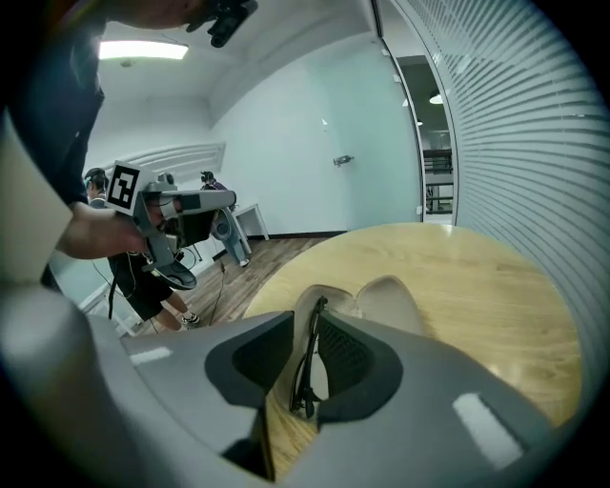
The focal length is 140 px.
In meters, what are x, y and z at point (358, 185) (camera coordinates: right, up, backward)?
(0.597, 0.640, -1.516)

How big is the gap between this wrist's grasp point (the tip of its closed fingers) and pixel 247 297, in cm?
149.3

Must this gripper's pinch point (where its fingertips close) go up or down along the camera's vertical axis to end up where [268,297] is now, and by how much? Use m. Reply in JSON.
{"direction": "down", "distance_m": 0.055}

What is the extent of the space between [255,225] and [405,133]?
2676 millimetres

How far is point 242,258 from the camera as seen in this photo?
6.595 feet

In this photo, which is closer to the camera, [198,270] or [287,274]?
[287,274]

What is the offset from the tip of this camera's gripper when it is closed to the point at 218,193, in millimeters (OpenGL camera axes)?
(-138, 134, -105)

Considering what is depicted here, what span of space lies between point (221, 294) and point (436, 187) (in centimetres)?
298.0

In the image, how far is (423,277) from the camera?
193 millimetres

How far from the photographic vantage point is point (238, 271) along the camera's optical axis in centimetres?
192.5

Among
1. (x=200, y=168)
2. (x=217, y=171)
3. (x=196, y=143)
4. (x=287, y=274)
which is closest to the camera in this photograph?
(x=287, y=274)

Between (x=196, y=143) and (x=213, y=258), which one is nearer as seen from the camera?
(x=196, y=143)

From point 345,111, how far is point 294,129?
2.103ft

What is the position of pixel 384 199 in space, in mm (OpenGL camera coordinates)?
(875, 470, -1457)

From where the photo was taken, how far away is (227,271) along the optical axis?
6.635ft

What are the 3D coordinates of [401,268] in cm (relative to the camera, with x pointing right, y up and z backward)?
(17.2, -4.8, -22.9)

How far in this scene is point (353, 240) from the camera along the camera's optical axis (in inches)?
14.77

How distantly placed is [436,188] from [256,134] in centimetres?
255.3

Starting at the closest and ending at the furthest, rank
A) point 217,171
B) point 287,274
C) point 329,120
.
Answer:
1. point 287,274
2. point 329,120
3. point 217,171

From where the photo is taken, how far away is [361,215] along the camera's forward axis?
5.526ft

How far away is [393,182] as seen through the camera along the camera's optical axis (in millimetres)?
1324

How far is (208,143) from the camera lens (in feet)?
6.063

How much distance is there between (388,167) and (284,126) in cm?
135.0

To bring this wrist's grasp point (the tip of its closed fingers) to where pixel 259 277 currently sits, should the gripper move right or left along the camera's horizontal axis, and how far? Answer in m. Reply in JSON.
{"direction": "left", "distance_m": 0.548}

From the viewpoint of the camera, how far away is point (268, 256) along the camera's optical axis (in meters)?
2.079

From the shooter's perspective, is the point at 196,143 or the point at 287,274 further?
the point at 196,143

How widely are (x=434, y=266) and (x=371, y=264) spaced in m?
0.117
